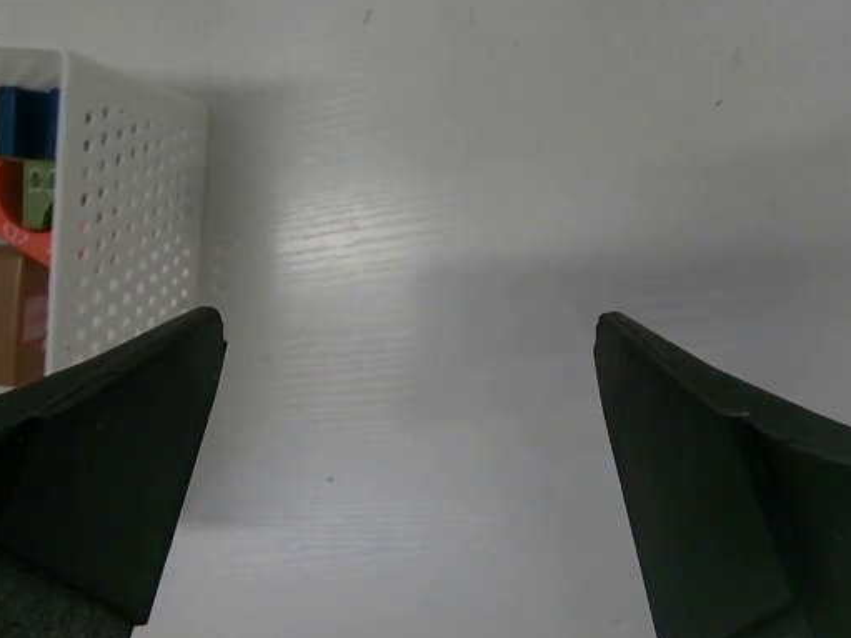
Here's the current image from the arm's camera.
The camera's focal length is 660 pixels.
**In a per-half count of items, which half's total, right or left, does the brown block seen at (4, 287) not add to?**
Right

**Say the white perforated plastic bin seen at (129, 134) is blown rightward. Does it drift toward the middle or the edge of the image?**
The middle

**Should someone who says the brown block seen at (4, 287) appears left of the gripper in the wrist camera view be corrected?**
No

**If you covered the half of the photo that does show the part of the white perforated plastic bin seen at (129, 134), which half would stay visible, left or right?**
Right

